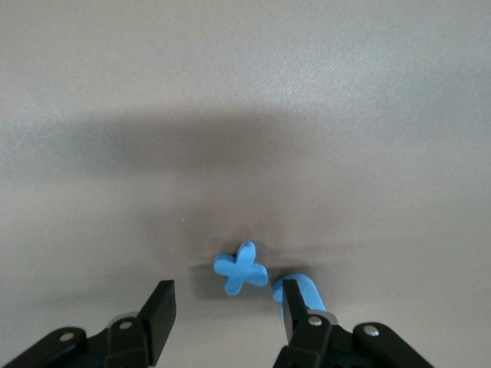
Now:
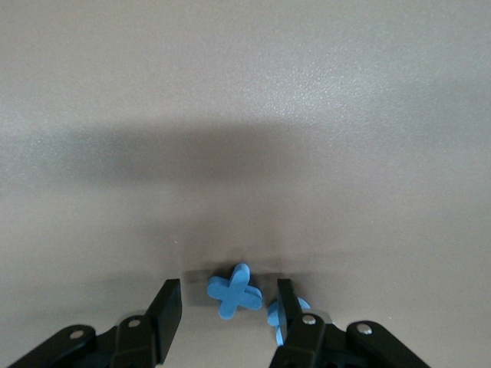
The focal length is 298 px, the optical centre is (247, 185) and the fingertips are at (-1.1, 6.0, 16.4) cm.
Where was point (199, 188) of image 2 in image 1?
[202, 175]
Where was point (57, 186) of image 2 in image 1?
[58, 176]
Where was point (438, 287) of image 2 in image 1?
[440, 278]
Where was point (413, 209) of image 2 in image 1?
[415, 202]
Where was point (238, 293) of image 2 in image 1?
[244, 269]
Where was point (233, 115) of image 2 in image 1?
[235, 104]
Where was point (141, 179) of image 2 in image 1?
[142, 168]
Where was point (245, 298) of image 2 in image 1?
[251, 274]
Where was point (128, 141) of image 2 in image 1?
[129, 131]
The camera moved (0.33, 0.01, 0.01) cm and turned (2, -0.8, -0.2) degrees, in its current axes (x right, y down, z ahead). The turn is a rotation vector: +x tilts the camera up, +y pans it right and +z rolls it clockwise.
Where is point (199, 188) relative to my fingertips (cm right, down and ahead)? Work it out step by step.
Same point in image 1: (202, 175)
Lens distortion: small
Without the rotation = (202, 175) rotated by (-2, 0.8, 0.2) degrees = (206, 185)
Parallax in x = 206 - 199 = 7 px, too small to triangulate
Depth ≈ 15.1 cm
Right of the camera = (x - centre x) · depth / focal length = (199 - 247) · 15.1 / 298 = -2.4 cm
Down from the camera = (y - centre y) · depth / focal length = (188 - 185) · 15.1 / 298 = 0.2 cm
From the fingertips = (right, down, depth) - fingertips = (-2.4, 0.2, 15.1) - (-1.1, 6.0, 16.4) = (-1.3, -5.8, -1.3) cm
Between the fingers? no
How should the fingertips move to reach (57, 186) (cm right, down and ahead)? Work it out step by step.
Same point in image 1: (58, 176)
Lens distortion: small
Without the rotation = (58, 176) rotated by (-2, 0.8, 0.2) degrees = (64, 186)
Parallax in x = 64 - 57 = 7 px, too small to triangulate
Depth ≈ 15.3 cm
Right of the camera = (x - centre x) · depth / focal length = (57 - 247) · 15.3 / 298 = -9.8 cm
Down from the camera = (y - centre y) · depth / focal length = (186 - 185) · 15.3 / 298 = 0.1 cm
From the fingertips = (right, down, depth) - fingertips = (-9.8, 0.1, 15.3) - (-1.1, 6.0, 16.4) = (-8.7, -5.9, -1.1) cm
Between the fingers? no
